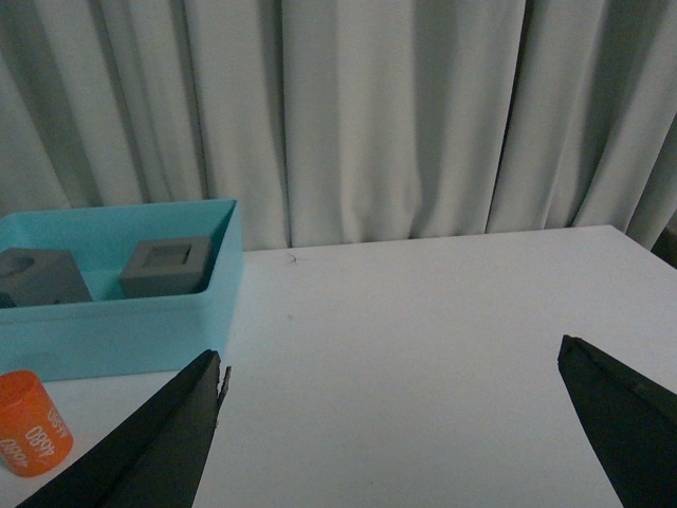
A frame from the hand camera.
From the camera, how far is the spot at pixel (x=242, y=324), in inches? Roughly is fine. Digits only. 21
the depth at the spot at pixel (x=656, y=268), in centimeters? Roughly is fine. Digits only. 61
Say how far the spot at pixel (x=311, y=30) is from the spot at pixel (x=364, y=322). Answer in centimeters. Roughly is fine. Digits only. 36
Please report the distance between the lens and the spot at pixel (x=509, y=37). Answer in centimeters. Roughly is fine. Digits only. 53
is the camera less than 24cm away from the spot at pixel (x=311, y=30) no
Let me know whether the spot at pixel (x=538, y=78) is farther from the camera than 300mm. yes
